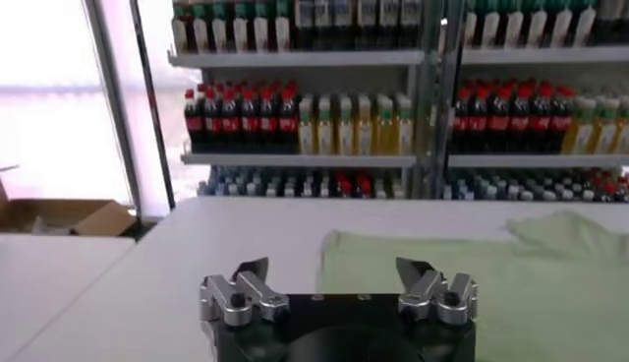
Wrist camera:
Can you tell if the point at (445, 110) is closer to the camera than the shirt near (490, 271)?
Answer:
No.
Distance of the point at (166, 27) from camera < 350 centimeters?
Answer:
Yes.
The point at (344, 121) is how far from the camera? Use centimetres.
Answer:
Approximately 117.5 centimeters.
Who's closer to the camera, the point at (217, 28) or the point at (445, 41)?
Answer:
the point at (445, 41)
